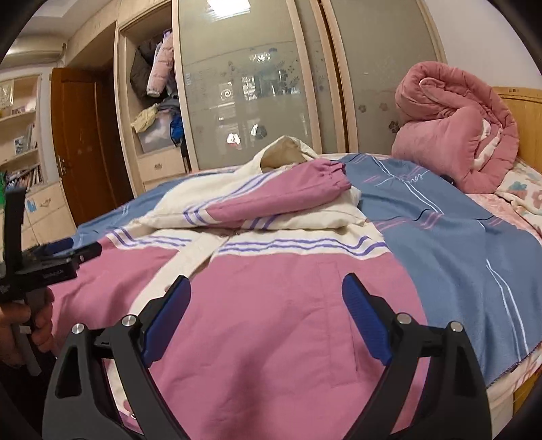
Which is nearest the camera out of the surface at (166, 239) and the surface at (361, 269)? Tell me briefly.
=> The nearer one is the surface at (361, 269).
Give the 3D distance separating the surface at (202, 305) and the surface at (203, 201). Tell me briefly.
=> Straight line: 9.7 inches.
Which one is more distant from the lens: the surface at (203, 201) or the surface at (172, 160)? Tell me briefly.
=> The surface at (172, 160), by depth.
Order the surface at (134, 229) and the surface at (171, 166) by distance to the camera: which is closest? Tell me briefly.
=> The surface at (134, 229) is in front.
How far is the surface at (202, 305) from where the picture was taken? Tell me briefly.
=> I'd estimate 8.0 inches.
Q: distance between the surface at (361, 269) and the surface at (171, 166)? Tell me briefly.
=> It comes to 57.9 inches.
